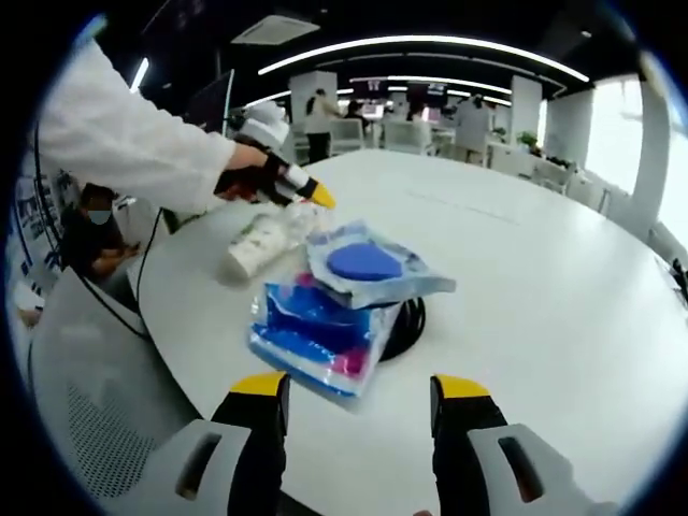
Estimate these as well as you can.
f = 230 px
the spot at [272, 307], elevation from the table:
28 mm
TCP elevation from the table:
67 mm
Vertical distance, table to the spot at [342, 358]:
19 mm
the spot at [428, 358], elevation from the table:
0 mm
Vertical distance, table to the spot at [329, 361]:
17 mm
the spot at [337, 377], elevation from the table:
17 mm
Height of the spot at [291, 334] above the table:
16 mm
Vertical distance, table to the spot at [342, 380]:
18 mm
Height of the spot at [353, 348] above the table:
28 mm
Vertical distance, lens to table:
190 mm
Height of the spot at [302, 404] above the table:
0 mm
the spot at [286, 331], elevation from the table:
16 mm
